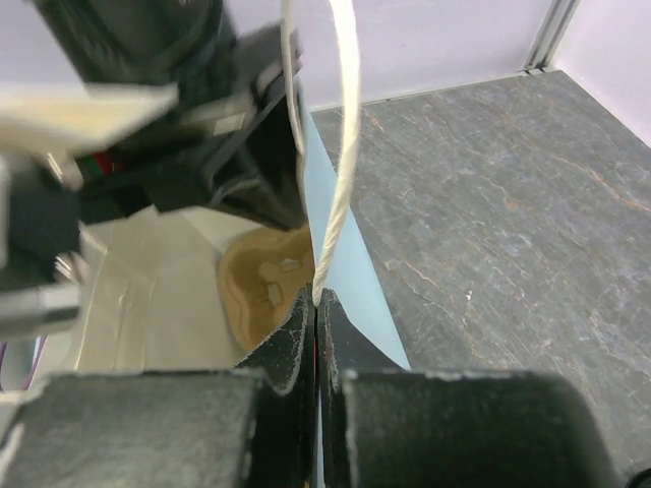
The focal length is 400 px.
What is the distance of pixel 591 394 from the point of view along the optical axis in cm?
39.0

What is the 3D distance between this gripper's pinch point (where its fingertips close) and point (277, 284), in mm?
201

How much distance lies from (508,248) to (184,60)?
47.0cm

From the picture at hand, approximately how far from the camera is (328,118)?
63.5cm

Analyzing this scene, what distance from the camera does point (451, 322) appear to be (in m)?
0.435

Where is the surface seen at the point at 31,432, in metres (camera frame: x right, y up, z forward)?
(-0.024, -0.015, 0.032)

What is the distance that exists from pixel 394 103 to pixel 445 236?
0.907 ft

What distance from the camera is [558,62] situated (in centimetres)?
73.6

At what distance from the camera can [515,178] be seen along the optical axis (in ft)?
1.836

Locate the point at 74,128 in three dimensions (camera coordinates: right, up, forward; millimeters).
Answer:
(-54, 25, 85)

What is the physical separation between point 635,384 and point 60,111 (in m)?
0.512

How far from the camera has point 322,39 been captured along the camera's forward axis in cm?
62.8

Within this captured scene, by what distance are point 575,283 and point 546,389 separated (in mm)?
511

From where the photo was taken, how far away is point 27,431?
0.032 m

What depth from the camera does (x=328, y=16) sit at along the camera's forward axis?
1.977ft

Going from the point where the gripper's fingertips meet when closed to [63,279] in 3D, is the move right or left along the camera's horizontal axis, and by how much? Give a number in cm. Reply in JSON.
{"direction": "left", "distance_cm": 5.1}

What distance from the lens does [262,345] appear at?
0.309 ft

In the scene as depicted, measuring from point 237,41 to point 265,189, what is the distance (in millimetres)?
59

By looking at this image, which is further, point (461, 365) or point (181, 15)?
point (461, 365)

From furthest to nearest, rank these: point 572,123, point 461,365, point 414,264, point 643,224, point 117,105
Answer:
point 572,123 > point 643,224 > point 414,264 > point 461,365 > point 117,105

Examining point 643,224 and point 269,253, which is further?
point 643,224

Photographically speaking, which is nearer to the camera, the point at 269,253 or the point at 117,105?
the point at 117,105

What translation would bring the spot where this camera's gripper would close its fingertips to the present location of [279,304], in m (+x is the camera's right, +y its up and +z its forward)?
(-0.036, -0.031, 0.195)

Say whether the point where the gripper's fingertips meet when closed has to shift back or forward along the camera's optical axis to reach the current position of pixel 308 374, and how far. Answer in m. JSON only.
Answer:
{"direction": "back", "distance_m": 0.074}

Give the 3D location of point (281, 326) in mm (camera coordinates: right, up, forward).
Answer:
(-11, -22, 106)

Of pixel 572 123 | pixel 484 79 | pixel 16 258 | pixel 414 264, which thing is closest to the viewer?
pixel 16 258

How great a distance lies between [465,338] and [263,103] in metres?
0.363
